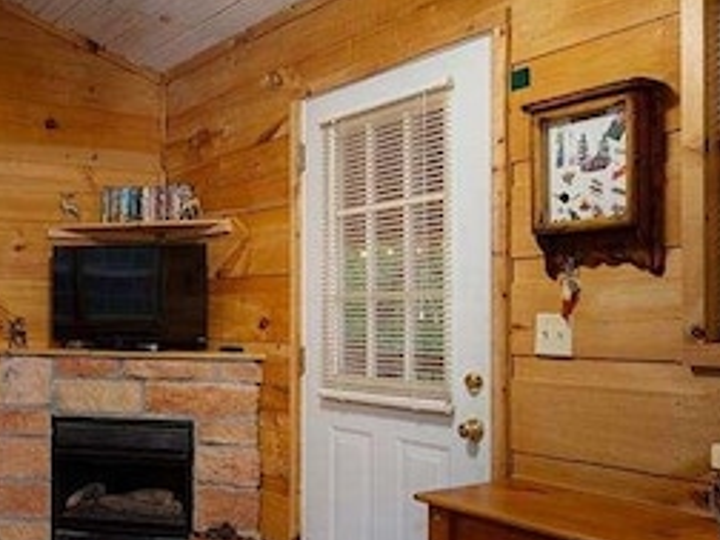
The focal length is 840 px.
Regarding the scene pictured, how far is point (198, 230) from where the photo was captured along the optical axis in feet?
12.5

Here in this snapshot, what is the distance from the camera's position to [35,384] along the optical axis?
3.69 metres

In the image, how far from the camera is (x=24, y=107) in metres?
3.89

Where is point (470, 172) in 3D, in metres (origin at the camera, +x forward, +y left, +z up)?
(2.77, -0.32, 0.30)

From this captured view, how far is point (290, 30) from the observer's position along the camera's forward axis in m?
3.52

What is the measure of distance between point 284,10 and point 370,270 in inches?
46.7

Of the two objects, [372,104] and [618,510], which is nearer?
[618,510]

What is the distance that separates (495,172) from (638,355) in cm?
71

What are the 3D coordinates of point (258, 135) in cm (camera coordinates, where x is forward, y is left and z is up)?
(366, 45, 58)

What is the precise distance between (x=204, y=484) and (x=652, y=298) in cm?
211

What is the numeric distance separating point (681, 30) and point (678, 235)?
495mm

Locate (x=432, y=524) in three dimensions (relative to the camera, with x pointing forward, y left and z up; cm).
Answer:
(224, -18, -67)

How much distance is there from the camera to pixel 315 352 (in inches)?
131

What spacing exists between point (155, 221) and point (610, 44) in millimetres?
2085

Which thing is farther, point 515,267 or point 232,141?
point 232,141

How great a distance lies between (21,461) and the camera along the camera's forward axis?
12.0 feet

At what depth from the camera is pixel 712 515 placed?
83.4 inches

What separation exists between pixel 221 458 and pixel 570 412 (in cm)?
169

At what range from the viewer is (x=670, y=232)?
228 cm

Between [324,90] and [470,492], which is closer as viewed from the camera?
[470,492]

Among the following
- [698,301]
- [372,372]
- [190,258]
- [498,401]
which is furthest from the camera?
[190,258]

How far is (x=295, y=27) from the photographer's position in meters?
3.49

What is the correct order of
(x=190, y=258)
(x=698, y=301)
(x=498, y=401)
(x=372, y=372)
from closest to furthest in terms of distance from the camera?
(x=698, y=301) → (x=498, y=401) → (x=372, y=372) → (x=190, y=258)
